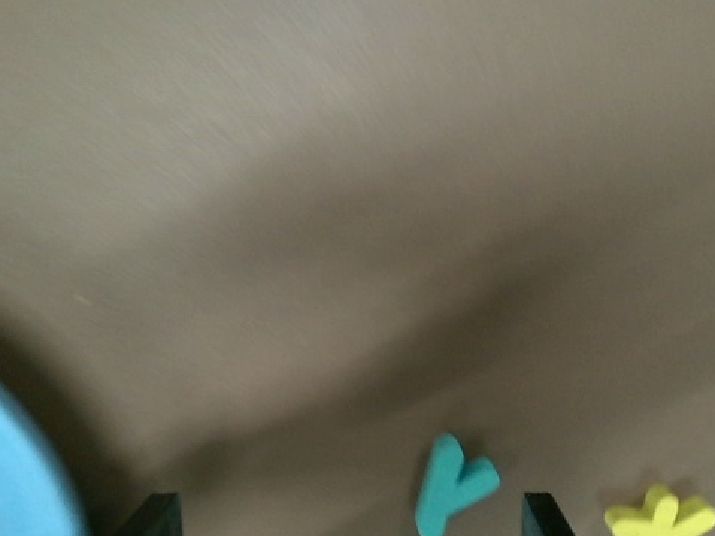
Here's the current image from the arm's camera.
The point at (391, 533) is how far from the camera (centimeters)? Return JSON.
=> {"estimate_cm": 19.4}
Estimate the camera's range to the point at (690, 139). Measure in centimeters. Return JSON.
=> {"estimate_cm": 17.2}
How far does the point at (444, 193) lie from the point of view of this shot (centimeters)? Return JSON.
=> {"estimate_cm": 17.4}
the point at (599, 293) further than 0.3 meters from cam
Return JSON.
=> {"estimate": false}
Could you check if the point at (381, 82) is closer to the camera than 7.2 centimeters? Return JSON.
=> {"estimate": false}
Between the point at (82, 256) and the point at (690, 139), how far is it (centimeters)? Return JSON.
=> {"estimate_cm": 18.7}
